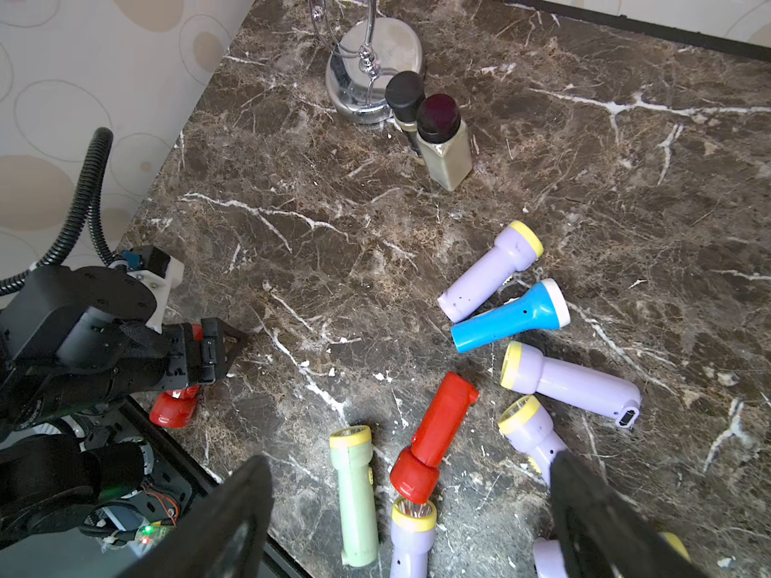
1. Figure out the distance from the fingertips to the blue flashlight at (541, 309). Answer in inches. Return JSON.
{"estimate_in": 10.1}
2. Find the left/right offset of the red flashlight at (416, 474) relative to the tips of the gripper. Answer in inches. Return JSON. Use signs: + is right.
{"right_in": 0.2}
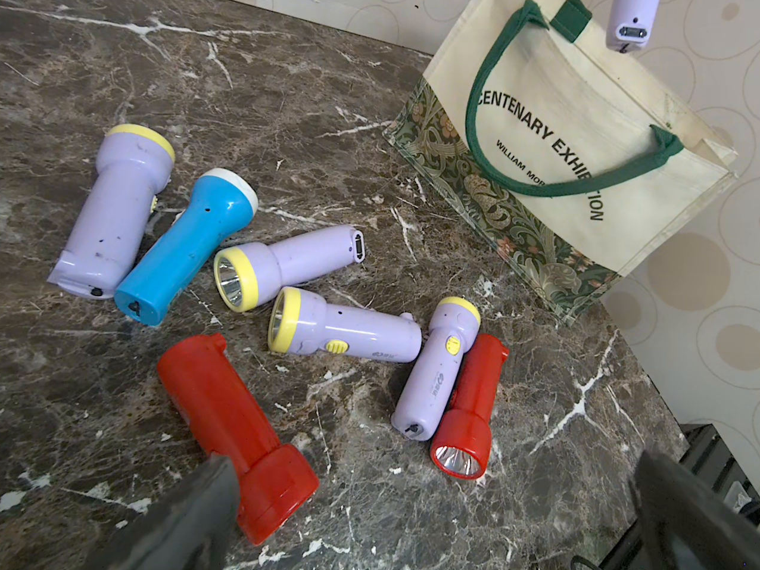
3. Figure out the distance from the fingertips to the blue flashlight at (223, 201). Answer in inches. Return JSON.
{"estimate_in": 11.0}
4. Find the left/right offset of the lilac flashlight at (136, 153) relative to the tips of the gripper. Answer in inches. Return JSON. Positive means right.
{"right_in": -8.5}
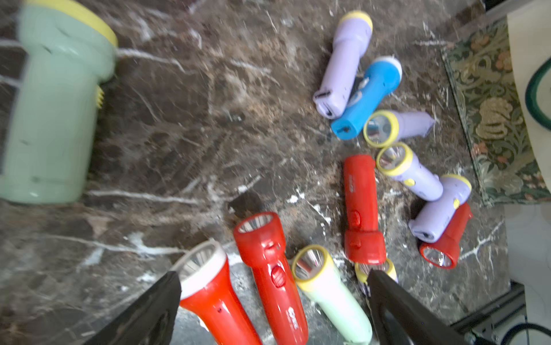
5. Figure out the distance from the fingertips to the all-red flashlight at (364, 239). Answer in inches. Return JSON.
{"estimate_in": 6.5}
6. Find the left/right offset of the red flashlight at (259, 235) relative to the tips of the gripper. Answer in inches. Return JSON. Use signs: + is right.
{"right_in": -0.5}
